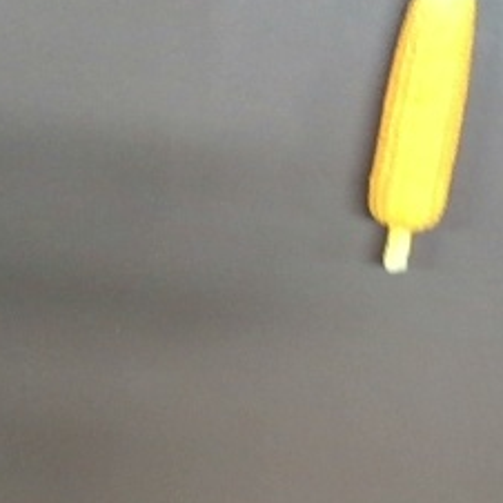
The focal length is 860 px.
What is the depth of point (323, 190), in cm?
57.1
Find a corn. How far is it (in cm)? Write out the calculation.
Position in the image: (426, 99)
Edges: (385, 93), (464, 108)
Size in the image = √((464 - 385)² + (108 - 93)²) = 80 px
Actual size ≈ 4.8 cm
Depth = focal length × actual size / size in the image = 860 × 4.8 / 80 = 51.6 cm
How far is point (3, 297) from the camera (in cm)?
59.9
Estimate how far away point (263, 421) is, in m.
0.62
